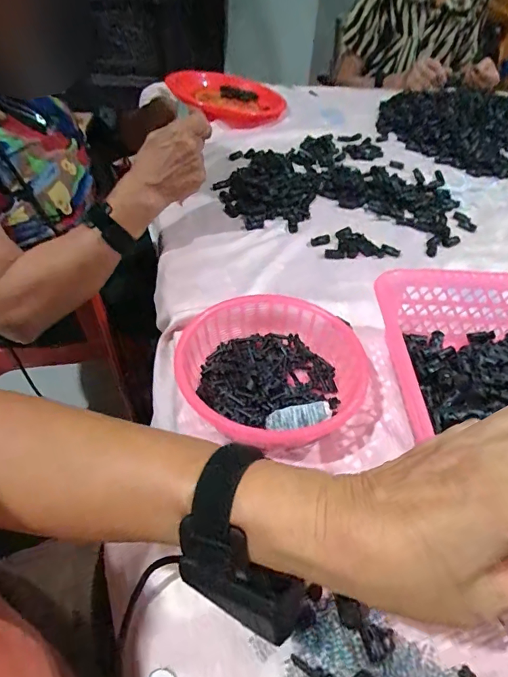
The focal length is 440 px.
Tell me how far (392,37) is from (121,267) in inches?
45.02

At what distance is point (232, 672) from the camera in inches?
10.90

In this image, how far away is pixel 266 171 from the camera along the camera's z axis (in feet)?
2.436

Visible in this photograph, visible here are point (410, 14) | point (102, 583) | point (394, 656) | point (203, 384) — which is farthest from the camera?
point (410, 14)

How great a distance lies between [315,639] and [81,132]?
685 mm

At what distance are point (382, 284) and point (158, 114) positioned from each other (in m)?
0.448

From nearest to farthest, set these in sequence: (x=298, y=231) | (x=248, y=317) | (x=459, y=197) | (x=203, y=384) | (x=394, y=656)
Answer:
(x=394, y=656)
(x=203, y=384)
(x=248, y=317)
(x=298, y=231)
(x=459, y=197)

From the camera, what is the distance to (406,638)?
290mm

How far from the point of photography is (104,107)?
2.076 ft

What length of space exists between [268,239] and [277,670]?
49.5cm

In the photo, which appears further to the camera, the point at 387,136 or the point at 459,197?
the point at 387,136

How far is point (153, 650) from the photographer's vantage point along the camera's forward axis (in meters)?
0.291

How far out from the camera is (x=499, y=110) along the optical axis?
37.42 inches

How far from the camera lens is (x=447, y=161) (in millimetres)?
836

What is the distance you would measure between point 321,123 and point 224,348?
0.687 m

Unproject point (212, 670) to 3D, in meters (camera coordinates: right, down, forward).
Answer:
(-0.026, 0.209, 0.278)

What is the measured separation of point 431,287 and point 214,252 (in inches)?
11.06

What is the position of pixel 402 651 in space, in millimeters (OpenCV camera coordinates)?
(96, 202, 286)

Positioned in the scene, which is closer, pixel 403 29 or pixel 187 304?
pixel 187 304

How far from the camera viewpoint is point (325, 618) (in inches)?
11.40

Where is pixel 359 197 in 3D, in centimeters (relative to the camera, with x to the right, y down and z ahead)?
(17.1, -22.9, 72.1)

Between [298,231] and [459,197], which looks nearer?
[298,231]

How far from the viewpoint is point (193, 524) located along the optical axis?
21.8 centimetres
